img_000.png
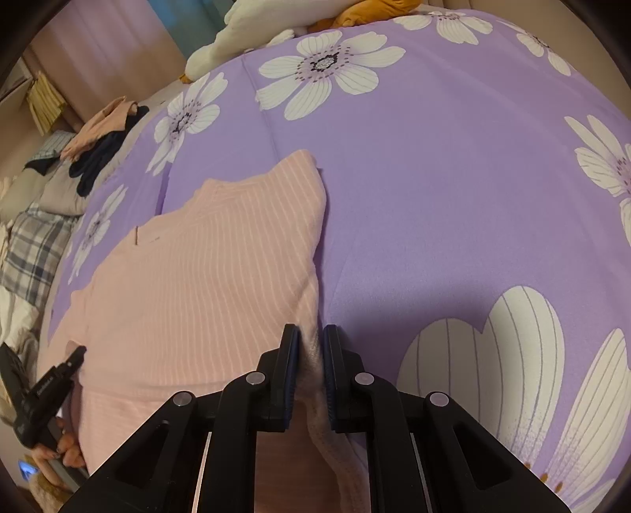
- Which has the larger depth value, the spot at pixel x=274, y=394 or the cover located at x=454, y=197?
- The cover located at x=454, y=197.
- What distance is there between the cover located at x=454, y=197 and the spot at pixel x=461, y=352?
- 89 mm.
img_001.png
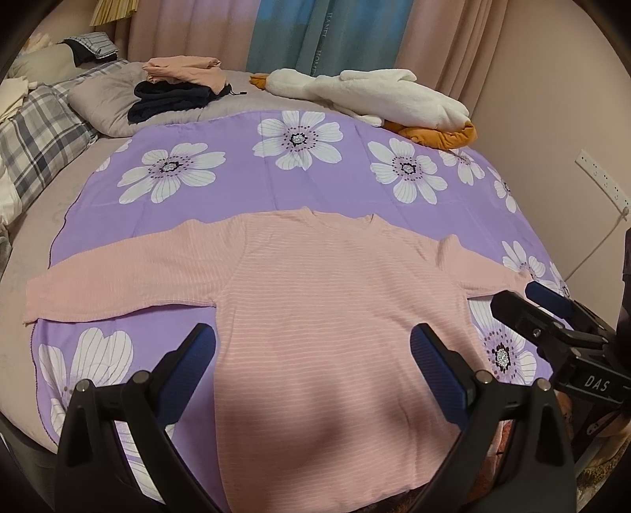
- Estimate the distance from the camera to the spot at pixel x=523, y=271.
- 456 mm.
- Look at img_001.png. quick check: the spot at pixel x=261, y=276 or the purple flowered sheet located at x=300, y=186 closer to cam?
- The spot at pixel x=261, y=276.
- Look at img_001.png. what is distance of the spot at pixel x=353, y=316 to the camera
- 282 mm.
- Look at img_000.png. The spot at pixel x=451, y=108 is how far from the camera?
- 157 mm.
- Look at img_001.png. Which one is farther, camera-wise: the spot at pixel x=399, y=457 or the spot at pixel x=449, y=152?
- The spot at pixel x=449, y=152.
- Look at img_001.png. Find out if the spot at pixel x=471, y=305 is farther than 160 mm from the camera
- Yes.
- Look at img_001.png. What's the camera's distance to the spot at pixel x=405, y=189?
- 533 mm.
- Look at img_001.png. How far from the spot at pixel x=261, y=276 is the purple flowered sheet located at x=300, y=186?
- 234 mm.
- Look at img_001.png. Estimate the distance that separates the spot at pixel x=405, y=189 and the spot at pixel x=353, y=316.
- 382 mm.
